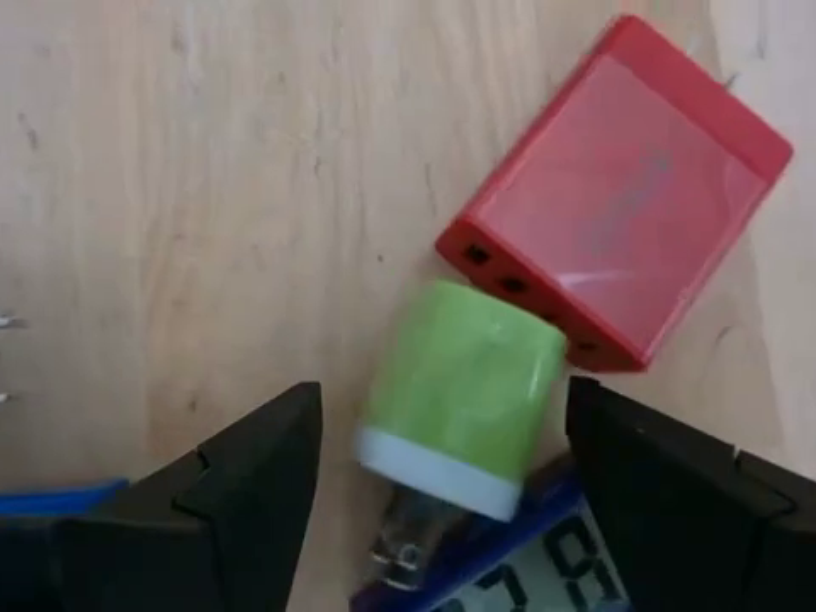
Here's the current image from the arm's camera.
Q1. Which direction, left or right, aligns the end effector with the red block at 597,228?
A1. right

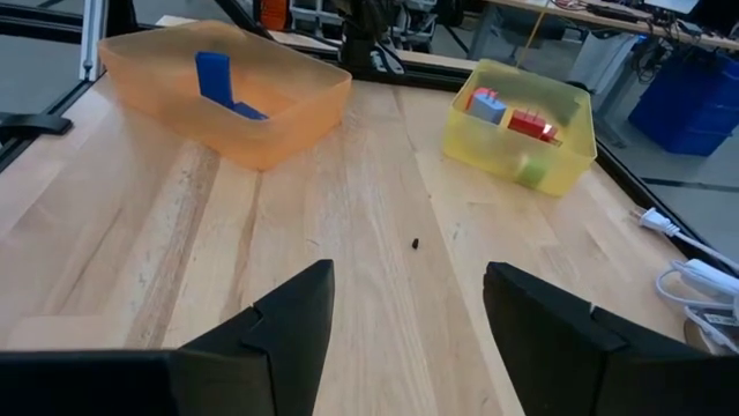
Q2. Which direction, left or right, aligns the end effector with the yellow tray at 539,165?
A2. right

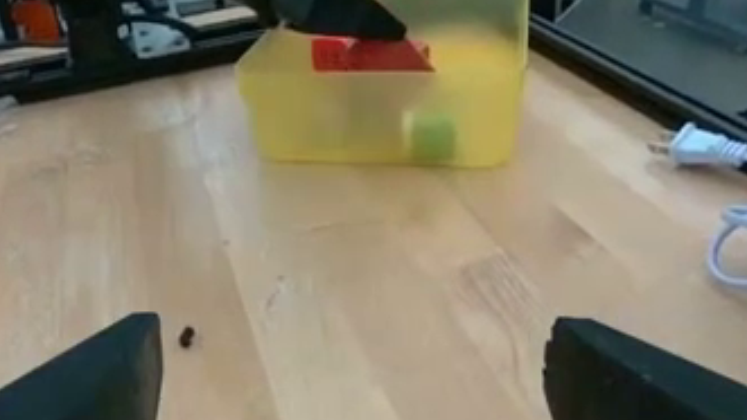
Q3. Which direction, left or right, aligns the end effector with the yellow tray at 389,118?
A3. right

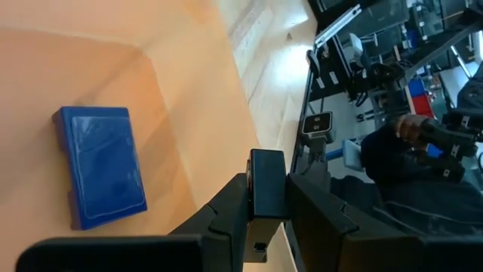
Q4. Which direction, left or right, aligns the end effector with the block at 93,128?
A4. left

